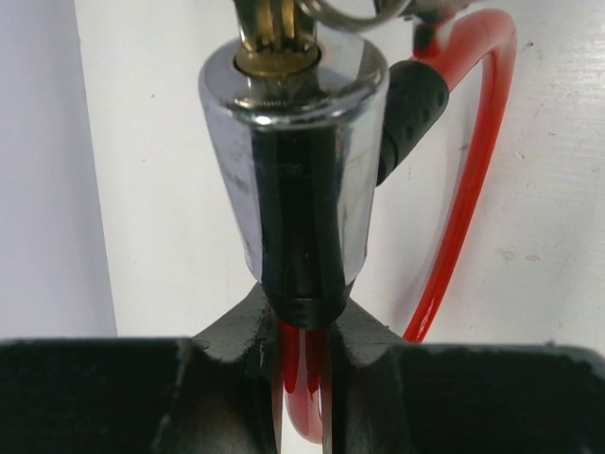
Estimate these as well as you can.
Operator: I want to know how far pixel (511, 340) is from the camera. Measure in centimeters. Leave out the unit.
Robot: 22.9
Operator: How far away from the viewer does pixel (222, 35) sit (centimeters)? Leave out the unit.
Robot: 30.9
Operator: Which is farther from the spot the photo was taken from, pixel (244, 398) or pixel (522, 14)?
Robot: pixel (522, 14)
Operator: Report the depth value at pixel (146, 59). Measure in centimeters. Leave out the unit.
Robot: 37.6
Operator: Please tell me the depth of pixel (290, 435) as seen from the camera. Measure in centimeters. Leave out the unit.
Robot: 37.9
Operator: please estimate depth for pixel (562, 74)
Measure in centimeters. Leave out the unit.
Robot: 18.4
